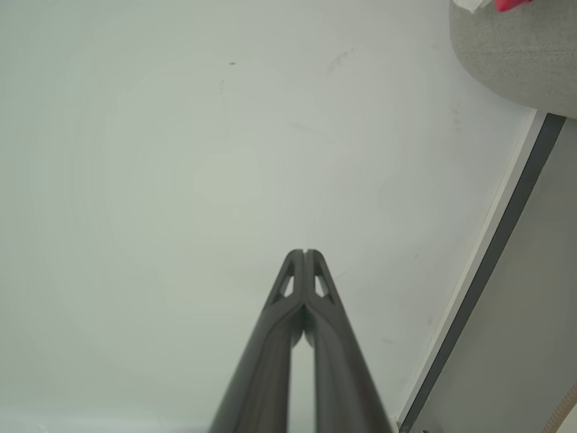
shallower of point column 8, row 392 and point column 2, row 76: point column 2, row 76
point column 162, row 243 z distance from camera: 613 millimeters
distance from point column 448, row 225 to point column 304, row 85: 393 millimeters
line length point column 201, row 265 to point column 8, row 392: 782 millimeters
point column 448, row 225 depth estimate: 585 millimeters
